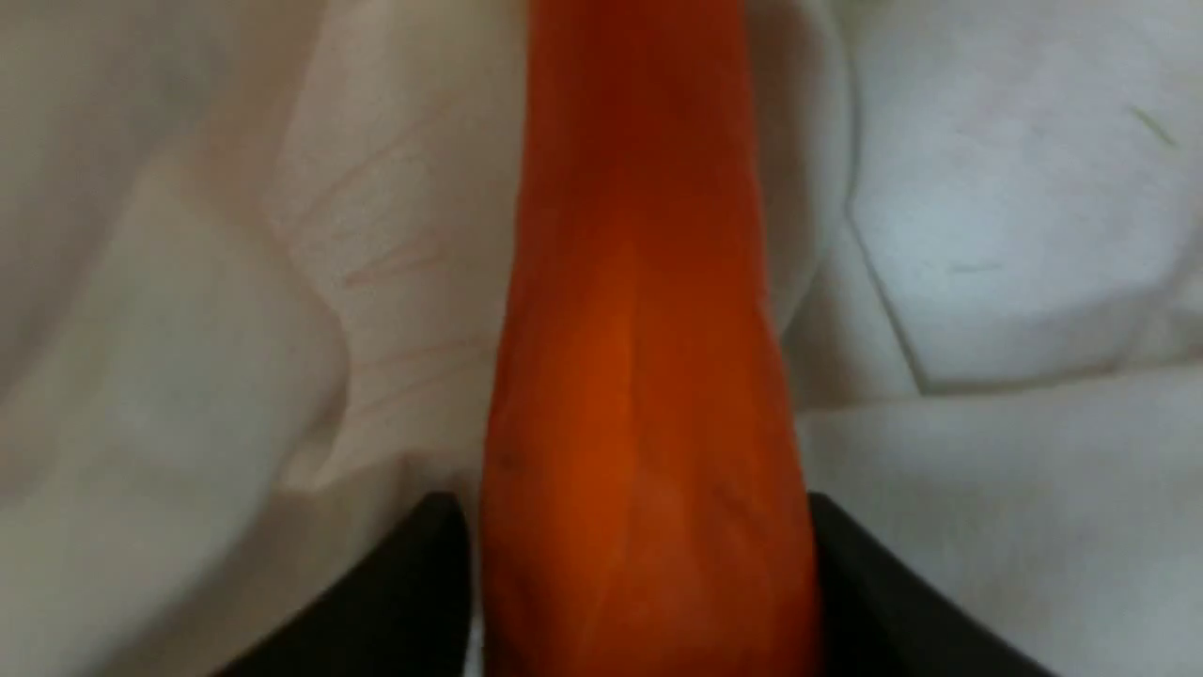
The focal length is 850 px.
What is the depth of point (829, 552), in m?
0.097
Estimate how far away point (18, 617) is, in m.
0.156
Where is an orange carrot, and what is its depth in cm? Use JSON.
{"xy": [649, 546], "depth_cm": 7.8}
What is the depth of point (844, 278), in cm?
12.3
